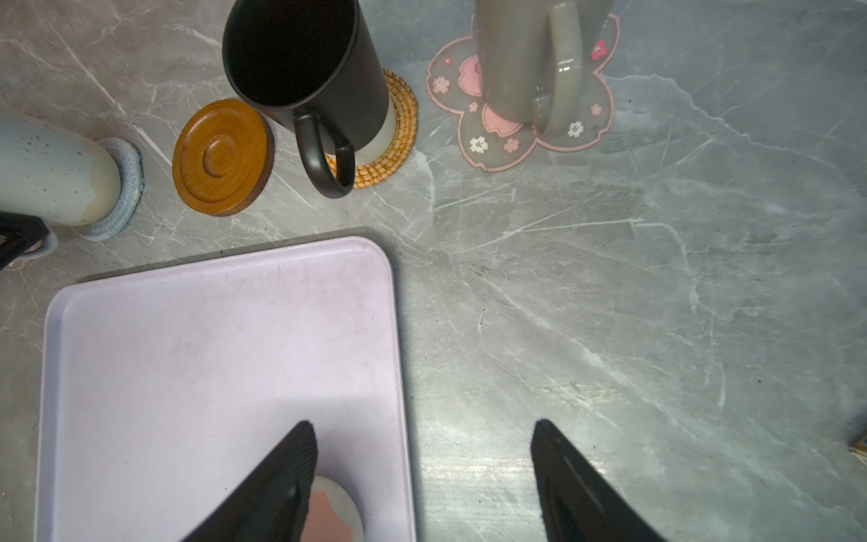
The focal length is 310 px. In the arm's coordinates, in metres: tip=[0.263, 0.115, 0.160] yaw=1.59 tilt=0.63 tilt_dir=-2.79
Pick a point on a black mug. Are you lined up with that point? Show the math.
Black mug: pixel (341, 106)
Spot straight below the gripper: (465, 355)
Error right in the picture ≈ -0.062 m
Error up in the picture ≈ 0.150 m
Picture right, in the arm's axes = (cos(yaw), sin(yaw)) = (cos(1.59), sin(1.59)) = (-0.019, 1.000)
Picture up, in the arm's axes = (-sin(yaw), cos(yaw)) = (-1.000, -0.019)
Move = error right · picture right + error up · picture up = -0.062 · (-0.019, 1.000) + 0.150 · (-1.000, -0.019) = (-0.149, -0.065) m
Target = tip + move = (0.263, 0.115) + (-0.149, -0.065) = (0.114, 0.050) m
Length of the move = √((-0.149)² + (-0.065)²) = 0.163 m
Lined up (within 0.02 m)? 0.163 ≥ 0.02, so no
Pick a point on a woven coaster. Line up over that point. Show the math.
Woven coaster: pixel (371, 174)
Spot straight below the gripper: (465, 355)
Error right in the picture ≈ -0.076 m
Error up in the picture ≈ 0.143 m
Picture right, in the arm's axes = (cos(yaw), sin(yaw)) = (cos(1.59), sin(1.59)) = (-0.019, 1.000)
Picture up, in the arm's axes = (-sin(yaw), cos(yaw)) = (-1.000, -0.019)
Move = error right · picture right + error up · picture up = -0.076 · (-0.019, 1.000) + 0.143 · (-1.000, -0.019) = (-0.142, -0.079) m
Target = tip + move = (0.263, 0.115) + (-0.142, -0.079) = (0.121, 0.036) m
Length of the move = √((-0.142)² + (-0.079)²) = 0.162 m
Lined up to begin with (within 0.02 m)? 0.162 ≥ 0.02, so no
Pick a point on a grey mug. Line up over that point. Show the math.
Grey mug: pixel (537, 38)
Spot straight below the gripper: (465, 355)
Error right in the picture ≈ 0.051 m
Error up in the picture ≈ 0.170 m
Picture right, in the arm's axes = (cos(yaw), sin(yaw)) = (cos(1.59), sin(1.59)) = (-0.019, 1.000)
Picture up, in the arm's axes = (-sin(yaw), cos(yaw)) = (-1.000, -0.019)
Move = error right · picture right + error up · picture up = 0.051 · (-0.019, 1.000) + 0.170 · (-1.000, -0.019) = (-0.171, 0.048) m
Target = tip + move = (0.263, 0.115) + (-0.171, 0.048) = (0.092, 0.163) m
Length of the move = √((-0.171)² + 0.048²) = 0.178 m
Lined up to begin with (within 0.02 m)? 0.178 ≥ 0.02, so no
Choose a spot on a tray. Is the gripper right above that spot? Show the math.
Tray: pixel (194, 356)
Spot straight below the gripper: (465, 355)
Error right in the picture ≈ -0.254 m
Error up in the picture ≈ -0.007 m
Picture right, in the arm's axes = (cos(yaw), sin(yaw)) = (cos(1.59), sin(1.59)) = (-0.019, 1.000)
Picture up, in the arm's axes = (-sin(yaw), cos(yaw)) = (-1.000, -0.019)
Move = error right · picture right + error up · picture up = -0.254 · (-0.019, 1.000) + (-0.007) · (-1.000, -0.019) = (0.012, -0.254) m
Target = tip + move = (0.263, 0.115) + (0.012, -0.254) = (0.275, -0.139) m
Length of the move = √(0.012² + (-0.254)²) = 0.254 m
Lined up (within 0.02 m)? 0.254 ≥ 0.02, so no
